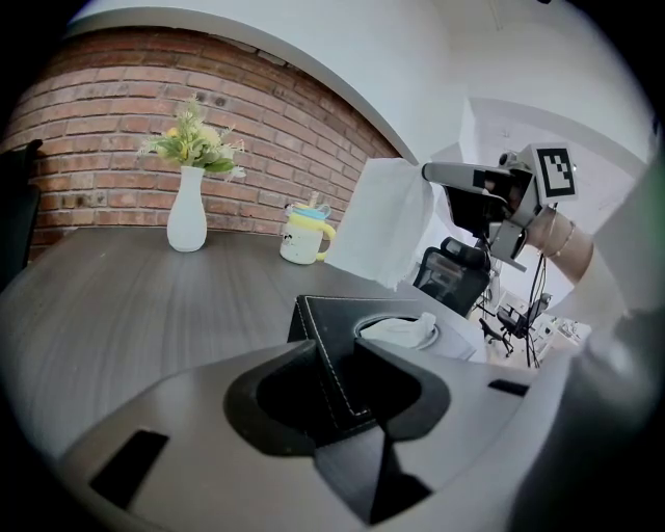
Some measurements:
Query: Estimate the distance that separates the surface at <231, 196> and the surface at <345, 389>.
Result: Close to 63.7 centimetres.
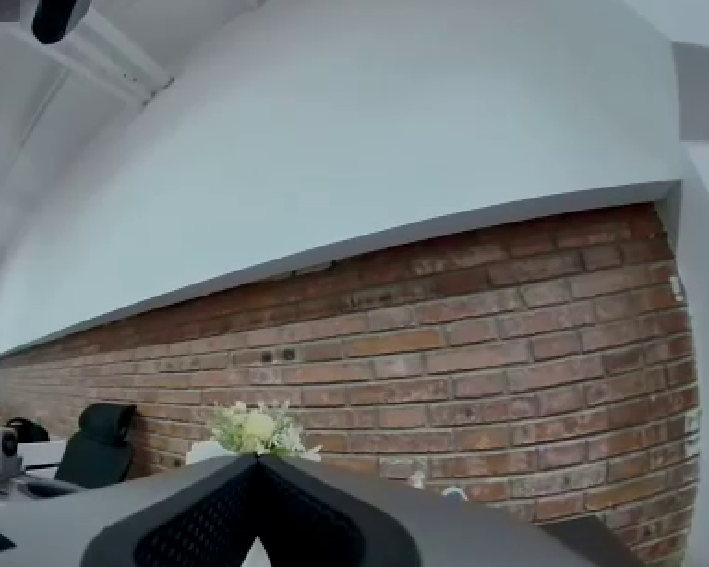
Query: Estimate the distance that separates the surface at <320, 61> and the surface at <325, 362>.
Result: Close to 99.6 centimetres.
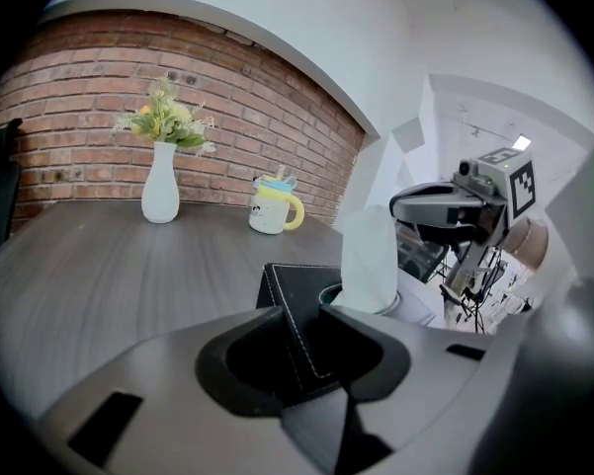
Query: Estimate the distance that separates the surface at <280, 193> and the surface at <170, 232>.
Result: Close to 31.0 centimetres.
